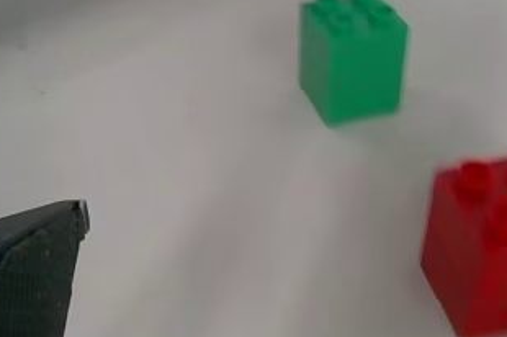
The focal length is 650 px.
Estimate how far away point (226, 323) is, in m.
0.18
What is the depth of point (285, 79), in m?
0.28
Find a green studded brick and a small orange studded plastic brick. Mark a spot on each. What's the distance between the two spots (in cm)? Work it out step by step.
Green studded brick: at (352, 36), depth ≈ 22.9 cm
Small orange studded plastic brick: at (480, 259), depth ≈ 15.5 cm
Difference in the image plane ≈ 7.2 cm
Depth difference = 22.9 - 15.5 = 7.4 cm
Total distance = √(difference in the image plane² + depth difference²) = √(7.2² + 7.4²) = 10.3 cm
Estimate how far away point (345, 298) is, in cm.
18.7
